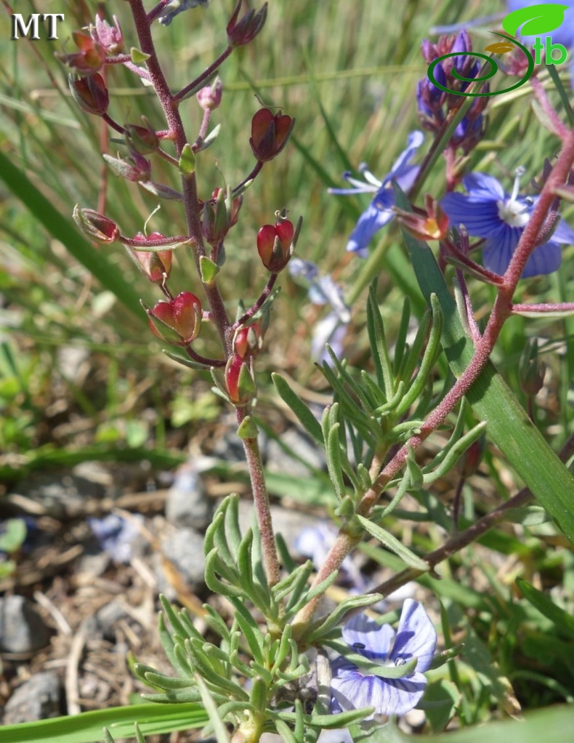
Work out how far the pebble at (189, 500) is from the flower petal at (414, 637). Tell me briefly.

The pebble at (189, 500) and the flower petal at (414, 637) sit about 6.2 cm from each other.

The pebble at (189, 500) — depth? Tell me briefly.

Seen from the camera, the pebble at (189, 500) lies at a depth of 17.0 cm.

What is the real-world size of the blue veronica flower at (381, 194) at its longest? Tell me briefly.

The overall length of the blue veronica flower at (381, 194) works out to 1.6 cm.

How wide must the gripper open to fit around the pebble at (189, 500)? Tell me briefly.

The pebble at (189, 500) measures 1.0 cm across.

